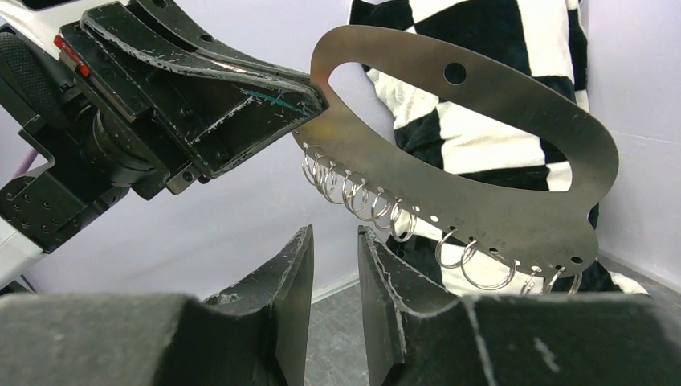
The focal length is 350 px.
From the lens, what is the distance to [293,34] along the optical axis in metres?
0.61

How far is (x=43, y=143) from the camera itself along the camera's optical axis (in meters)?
0.24

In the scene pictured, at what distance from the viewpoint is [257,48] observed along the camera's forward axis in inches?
23.58

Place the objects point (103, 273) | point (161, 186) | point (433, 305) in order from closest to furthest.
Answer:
point (433, 305)
point (161, 186)
point (103, 273)

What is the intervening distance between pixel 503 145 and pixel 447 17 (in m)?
0.23

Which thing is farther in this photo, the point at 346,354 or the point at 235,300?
the point at 346,354

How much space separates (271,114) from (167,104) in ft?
0.19

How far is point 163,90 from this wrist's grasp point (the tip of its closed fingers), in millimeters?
121

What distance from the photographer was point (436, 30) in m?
0.57

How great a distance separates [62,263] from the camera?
1.997 ft

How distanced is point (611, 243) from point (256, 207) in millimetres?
711

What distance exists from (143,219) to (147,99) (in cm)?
53.1

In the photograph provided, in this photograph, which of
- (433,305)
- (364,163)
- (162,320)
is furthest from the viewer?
(364,163)

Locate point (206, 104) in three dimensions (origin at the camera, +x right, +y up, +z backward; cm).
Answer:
(-7.1, 4.8, -18.6)

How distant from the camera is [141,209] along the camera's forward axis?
24.64 inches

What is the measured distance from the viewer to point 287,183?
27.95 inches

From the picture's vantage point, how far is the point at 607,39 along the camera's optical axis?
574mm

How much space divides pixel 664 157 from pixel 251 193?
71.4 cm

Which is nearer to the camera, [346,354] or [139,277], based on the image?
[346,354]

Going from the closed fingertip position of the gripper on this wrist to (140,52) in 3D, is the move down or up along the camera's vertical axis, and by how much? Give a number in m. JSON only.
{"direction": "up", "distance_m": 0.085}

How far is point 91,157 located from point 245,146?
13.8 cm

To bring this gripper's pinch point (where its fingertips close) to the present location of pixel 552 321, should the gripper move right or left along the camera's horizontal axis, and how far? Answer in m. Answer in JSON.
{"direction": "right", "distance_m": 0.021}

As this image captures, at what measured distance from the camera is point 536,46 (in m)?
0.55

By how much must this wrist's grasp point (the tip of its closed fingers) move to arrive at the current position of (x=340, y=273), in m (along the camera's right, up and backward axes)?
(0.007, -0.173, -0.688)

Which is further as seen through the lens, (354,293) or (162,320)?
(354,293)

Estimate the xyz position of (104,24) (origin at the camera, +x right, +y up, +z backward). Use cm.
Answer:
(-11.1, 8.1, -16.4)

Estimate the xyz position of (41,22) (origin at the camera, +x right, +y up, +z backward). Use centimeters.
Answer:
(-15.3, 8.8, -17.8)
